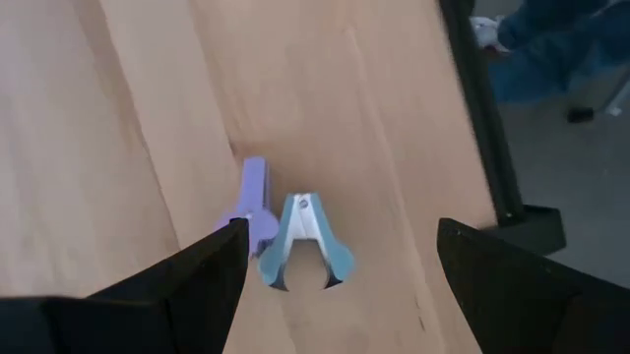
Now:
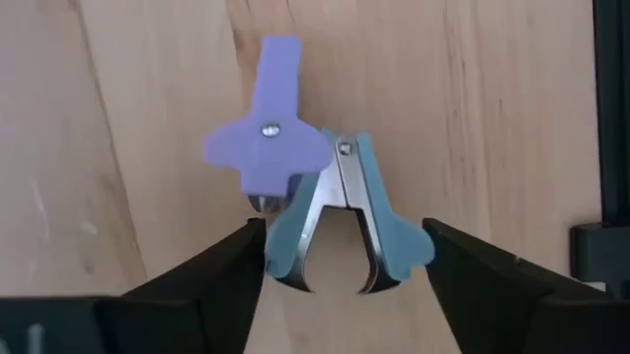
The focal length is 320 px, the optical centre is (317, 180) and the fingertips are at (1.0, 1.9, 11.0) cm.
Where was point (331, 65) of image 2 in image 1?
[291, 151]
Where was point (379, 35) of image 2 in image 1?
[319, 129]
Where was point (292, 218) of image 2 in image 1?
[271, 249]
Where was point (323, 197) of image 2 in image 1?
[293, 234]
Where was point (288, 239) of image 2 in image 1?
[270, 261]
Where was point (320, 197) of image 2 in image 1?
[291, 234]
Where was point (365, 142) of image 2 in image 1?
[315, 198]
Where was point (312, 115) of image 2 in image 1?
[284, 180]
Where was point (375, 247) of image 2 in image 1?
[327, 261]
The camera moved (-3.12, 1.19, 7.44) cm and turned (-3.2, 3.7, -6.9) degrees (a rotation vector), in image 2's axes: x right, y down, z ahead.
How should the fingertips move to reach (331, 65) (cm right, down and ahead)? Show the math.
Match in image 1: (291, 151)
Lens distortion: small
With the camera's turn undone = (291, 151) rotated by (3.2, -3.7, 6.9) degrees = (275, 128)
Shift in y = 128 - 65 = 63 px
Pixels from centre = 128 - 180 = -52 px
Depth = (focal length * move down - pixels from centre * move ahead) / shift = (320 * 1.19 - (-52) * 7.44) / 63 = (380.8 - (-386.88)) / 63 = 767.68 / 63 = 12.2 cm
Right of the camera = (x - centre x) * depth / focal length = (331 - 317) * 12.2 / 320 = 0.5 cm
Down from the camera = (y - centre y) * depth / focal length = (65 - 180) * 12.2 / 320 = -4.4 cm
Offset = (right, down, depth) - fingertips = (0.5, -4.4, 12.2) - (1.0, 1.9, 11.0) = (-0.5, -6.3, 1.2) cm
Is that point where the fingertips would close? no
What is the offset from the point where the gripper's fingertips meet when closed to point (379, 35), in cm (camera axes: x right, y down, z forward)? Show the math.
Match in image 1: (319, 129)
Lens distortion: small
With the camera's turn undone = (319, 129) rotated by (3.2, -3.7, 6.9) degrees = (306, 110)
Shift in y = 110 - 35 = 75 px
Pixels from centre = 110 - 180 = -70 px
Depth = (focal length * move down - pixels from centre * move ahead) / shift = (320 * 1.19 - (-70) * 7.44) / 75 = (380.8 - (-520.8)) / 75 = 901.6 / 75 = 12.0 cm
Right of the camera = (x - centre x) * depth / focal length = (379 - 317) * 12.0 / 320 = 2.3 cm
Down from the camera = (y - centre y) * depth / focal length = (35 - 180) * 12.0 / 320 = -5.4 cm
Offset = (right, down, depth) - fingertips = (2.3, -5.4, 12.0) - (1.0, 1.9, 11.0) = (1.3, -7.3, 1.0) cm
Is that point where the fingertips would close? no
